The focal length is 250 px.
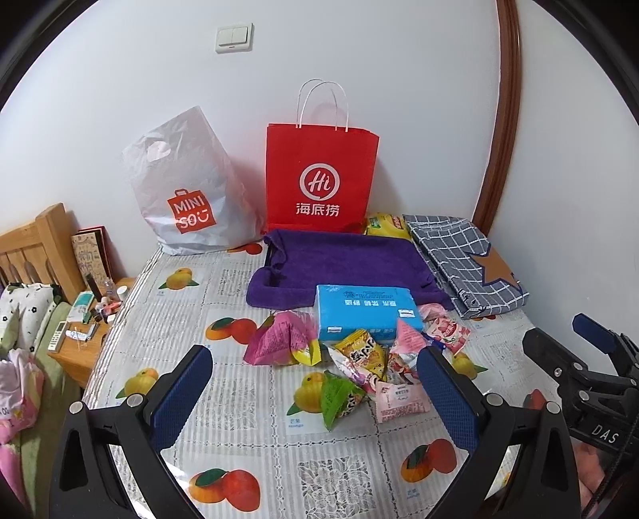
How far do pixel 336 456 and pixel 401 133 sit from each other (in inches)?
27.70

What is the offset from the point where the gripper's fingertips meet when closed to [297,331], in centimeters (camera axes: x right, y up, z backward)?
(-2.2, -3.4, -17.6)

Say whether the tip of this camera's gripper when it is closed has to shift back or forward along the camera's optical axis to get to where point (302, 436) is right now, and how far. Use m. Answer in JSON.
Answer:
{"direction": "forward", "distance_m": 0.114}

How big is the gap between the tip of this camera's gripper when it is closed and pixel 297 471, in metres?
0.198

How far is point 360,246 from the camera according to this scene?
0.571m

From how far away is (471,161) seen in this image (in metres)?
0.599

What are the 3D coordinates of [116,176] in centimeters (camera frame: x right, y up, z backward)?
(-58.3, 29.6, -49.5)

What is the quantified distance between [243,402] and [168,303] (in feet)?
0.788

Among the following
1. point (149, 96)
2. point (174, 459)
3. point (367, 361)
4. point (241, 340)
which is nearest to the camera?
point (174, 459)

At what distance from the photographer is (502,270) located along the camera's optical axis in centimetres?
50.5

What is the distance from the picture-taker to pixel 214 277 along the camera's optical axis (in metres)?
0.460

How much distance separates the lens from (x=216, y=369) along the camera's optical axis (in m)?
0.307

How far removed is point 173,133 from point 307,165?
0.903ft

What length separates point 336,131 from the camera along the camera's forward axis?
1.386 ft

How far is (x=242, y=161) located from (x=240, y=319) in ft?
1.322

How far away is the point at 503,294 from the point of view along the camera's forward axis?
1.489 ft

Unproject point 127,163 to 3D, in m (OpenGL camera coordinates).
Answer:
(-0.388, 0.235, -0.355)

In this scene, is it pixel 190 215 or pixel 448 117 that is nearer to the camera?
pixel 190 215

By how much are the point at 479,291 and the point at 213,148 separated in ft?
2.021

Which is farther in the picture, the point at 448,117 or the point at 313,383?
the point at 448,117

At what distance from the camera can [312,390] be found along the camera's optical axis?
0.977ft

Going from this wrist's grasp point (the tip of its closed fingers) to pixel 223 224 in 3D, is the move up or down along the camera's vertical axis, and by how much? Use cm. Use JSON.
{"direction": "up", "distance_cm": 14.5}

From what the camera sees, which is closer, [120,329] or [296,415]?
[296,415]

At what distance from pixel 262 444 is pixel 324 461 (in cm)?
7.3

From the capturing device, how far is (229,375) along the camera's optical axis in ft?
0.996

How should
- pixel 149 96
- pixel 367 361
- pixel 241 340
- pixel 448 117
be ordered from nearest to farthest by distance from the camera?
pixel 367 361 < pixel 241 340 < pixel 149 96 < pixel 448 117

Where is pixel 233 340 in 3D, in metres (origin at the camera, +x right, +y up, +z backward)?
(-0.123, -0.096, -0.348)
